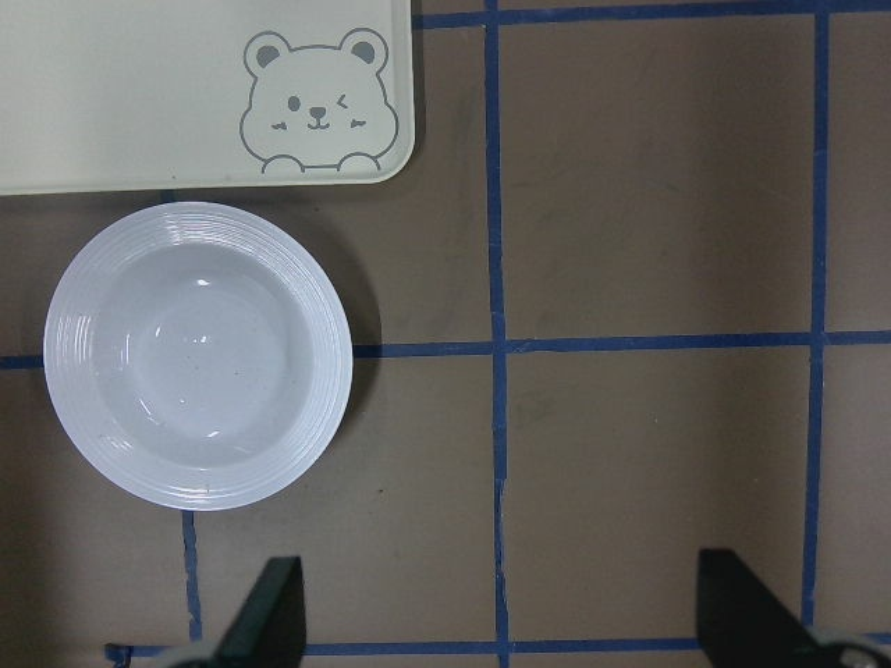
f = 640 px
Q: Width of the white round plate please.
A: About 22.2 centimetres, judging by the image.
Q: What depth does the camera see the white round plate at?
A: Roughly 48.8 centimetres from the viewpoint.
